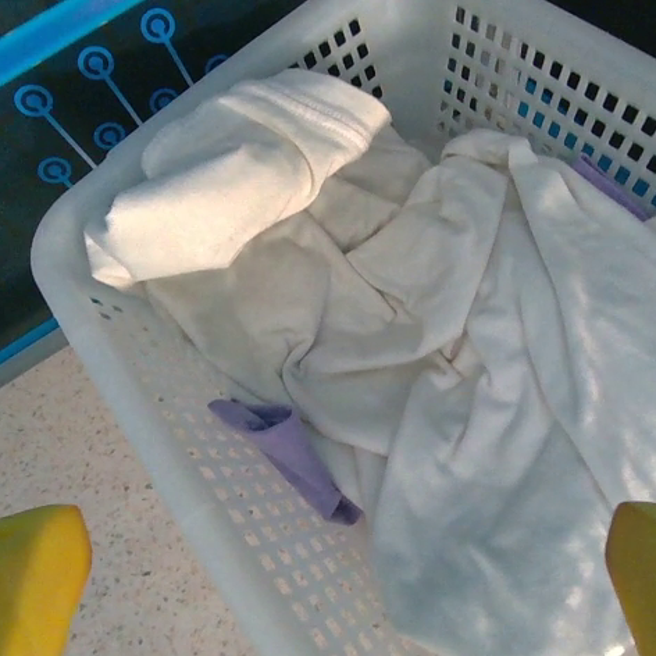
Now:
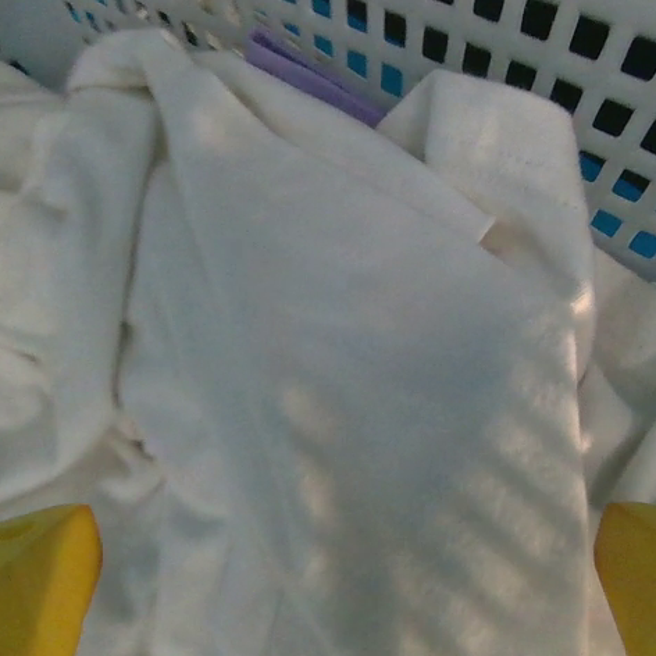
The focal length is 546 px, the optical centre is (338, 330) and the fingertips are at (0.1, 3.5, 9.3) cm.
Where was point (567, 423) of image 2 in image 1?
out of view
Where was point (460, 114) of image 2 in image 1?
out of view
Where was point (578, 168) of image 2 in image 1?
out of view
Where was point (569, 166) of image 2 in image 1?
out of view
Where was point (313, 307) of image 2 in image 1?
[602, 304]
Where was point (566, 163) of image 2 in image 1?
out of view
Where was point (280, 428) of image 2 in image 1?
[581, 354]
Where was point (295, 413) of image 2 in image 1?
[589, 349]
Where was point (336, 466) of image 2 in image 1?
[604, 379]
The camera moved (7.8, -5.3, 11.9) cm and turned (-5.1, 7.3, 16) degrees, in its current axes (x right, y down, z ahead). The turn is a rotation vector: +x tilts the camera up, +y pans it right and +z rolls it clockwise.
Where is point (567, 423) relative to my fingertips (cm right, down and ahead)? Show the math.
Same point in image 1: out of view, so can't triangulate
Depth ≈ 10.9 cm
Right of the camera = (x − centre x) × depth ÷ focal length = (567 − 338) × 10.9 ÷ 546 = 4.6 cm
Down from the camera = (y − centre y) × depth ÷ focal length = (423 − 330) × 10.9 ÷ 546 = 1.9 cm
From the fingertips = (right, down, depth) − fingertips = (4.6, 1.9, 10.9) − (0.1, 3.5, 9.3) = (4.5, -1.6, 1.6) cm
Between the fingers? no
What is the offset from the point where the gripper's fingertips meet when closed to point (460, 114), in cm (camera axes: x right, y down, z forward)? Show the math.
Same point in image 1: out of view, so can't triangulate
Depth ≈ 11.8 cm
Right of the camera = (x − centre x) × depth ÷ focal length = (460 − 338) × 11.8 ÷ 546 = 2.6 cm
Down from the camera = (y − centre y) × depth ÷ focal length = (114 − 330) × 11.8 ÷ 546 = -4.7 cm
From the fingertips = (right, down, depth) − fingertips = (2.6, -4.7, 11.8) − (0.1, 3.5, 9.3) = (2.5, -8.2, 2.5) cm
Between the fingers? no
